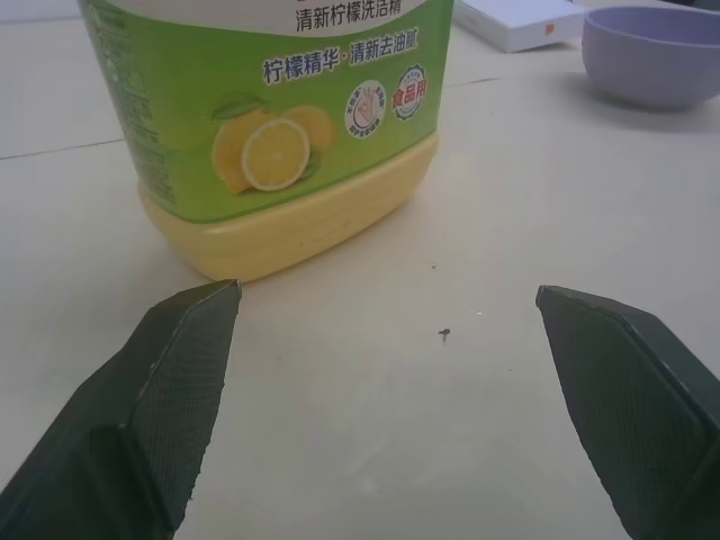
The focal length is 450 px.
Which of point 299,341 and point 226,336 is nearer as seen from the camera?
point 226,336

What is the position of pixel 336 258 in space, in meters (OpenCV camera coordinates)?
(-0.011, -0.006, 0.211)

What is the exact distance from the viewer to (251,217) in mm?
166

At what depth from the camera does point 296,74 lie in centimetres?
14.5

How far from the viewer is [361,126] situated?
174mm

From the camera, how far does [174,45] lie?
0.402 feet

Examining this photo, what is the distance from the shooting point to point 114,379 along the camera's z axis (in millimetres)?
61

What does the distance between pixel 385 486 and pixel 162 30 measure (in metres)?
0.143

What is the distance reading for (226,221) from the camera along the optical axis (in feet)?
0.537

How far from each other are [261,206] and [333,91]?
0.161ft

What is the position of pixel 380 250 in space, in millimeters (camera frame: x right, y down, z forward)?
(10, -10, 215)

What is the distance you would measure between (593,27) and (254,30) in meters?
0.308

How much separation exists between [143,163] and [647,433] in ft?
0.528

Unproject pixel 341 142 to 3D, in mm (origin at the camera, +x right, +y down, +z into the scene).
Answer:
(-7, -50, 172)

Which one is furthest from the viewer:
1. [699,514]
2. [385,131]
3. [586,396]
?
[385,131]

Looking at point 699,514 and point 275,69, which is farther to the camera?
point 275,69

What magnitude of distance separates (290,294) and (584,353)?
13.0 centimetres

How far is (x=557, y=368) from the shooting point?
0.092 meters

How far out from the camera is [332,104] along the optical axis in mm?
160

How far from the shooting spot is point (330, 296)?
0.623 feet

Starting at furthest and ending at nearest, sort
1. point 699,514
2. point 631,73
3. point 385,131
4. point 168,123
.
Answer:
point 631,73 > point 385,131 > point 168,123 > point 699,514

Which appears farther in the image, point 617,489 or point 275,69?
point 275,69

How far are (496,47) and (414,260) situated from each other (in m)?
0.359
